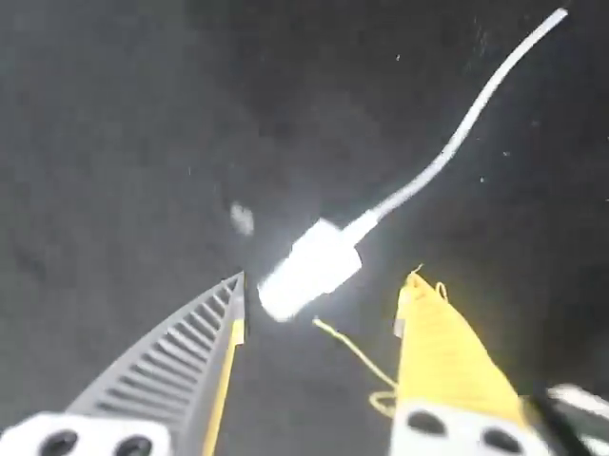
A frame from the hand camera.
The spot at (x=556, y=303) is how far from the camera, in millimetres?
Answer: ~199 millimetres.
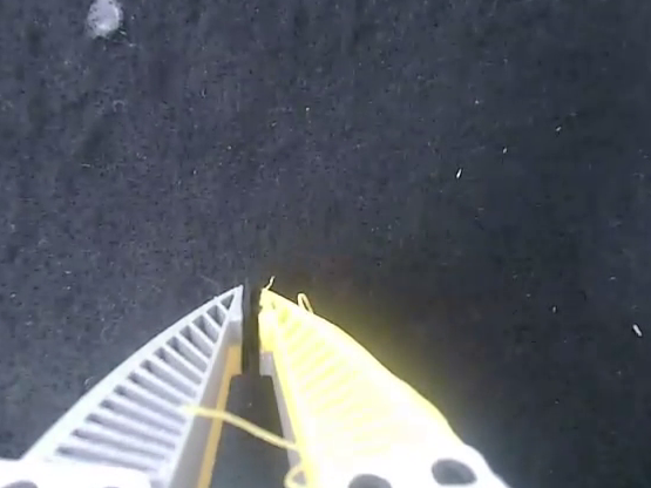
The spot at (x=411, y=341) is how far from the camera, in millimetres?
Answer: ~141 millimetres.
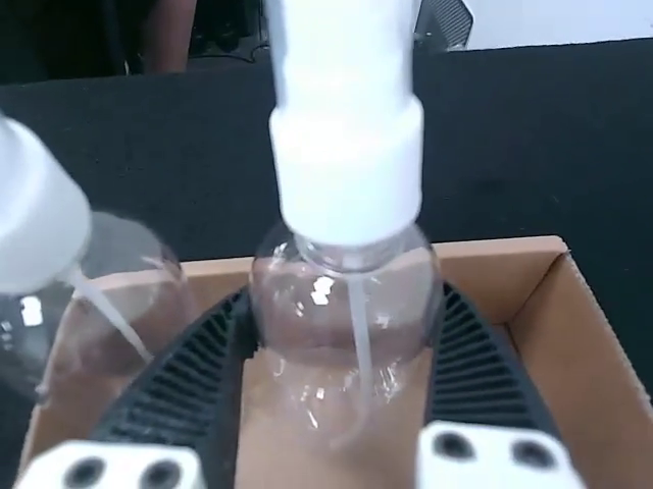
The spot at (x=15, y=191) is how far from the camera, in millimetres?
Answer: ~74 millimetres.
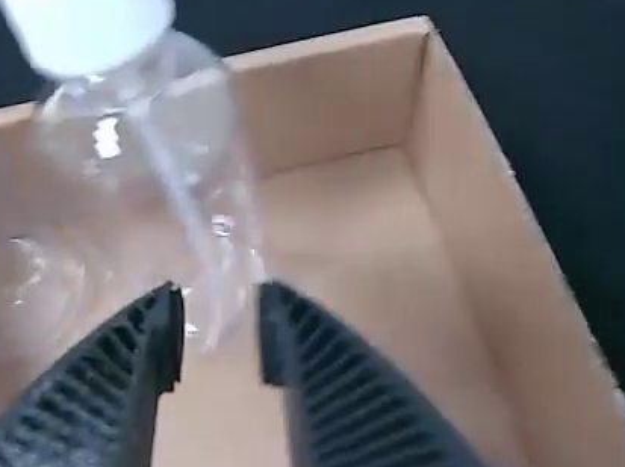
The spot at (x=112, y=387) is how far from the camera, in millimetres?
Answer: ~99 millimetres.
